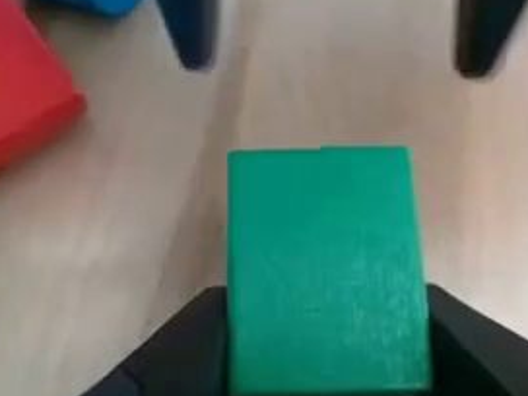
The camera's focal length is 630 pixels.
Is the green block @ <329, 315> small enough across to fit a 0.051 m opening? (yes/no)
yes
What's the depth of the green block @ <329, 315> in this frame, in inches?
approximately 3.7 in
